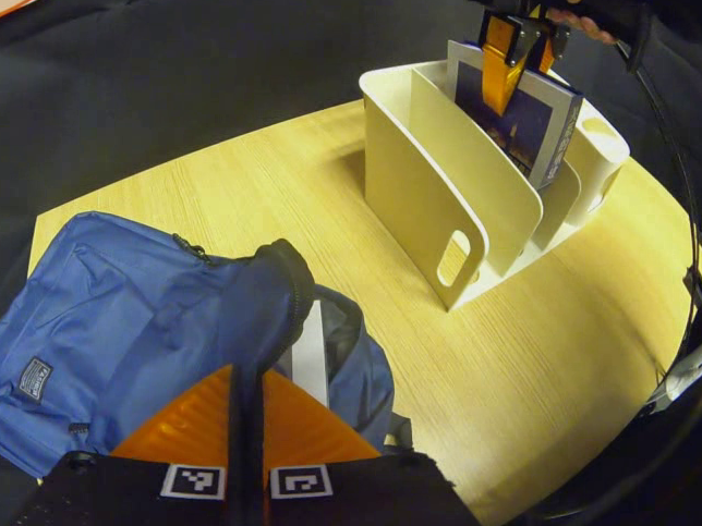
<question>Tell me the distance between the camera and the spot at pixel (40, 0). Answer in centimeters.</question>
<answer>~16.2 cm.</answer>
<question>In three-dimensional space, how far apart are the spot at pixel (458, 77) and the spot at pixel (117, 261)? Answer in centimeters.</question>
<answer>~44.8 cm.</answer>
<question>Give me the depth of the spot at pixel (117, 261). Answer in centimeters.</question>
<answer>~28.4 cm.</answer>
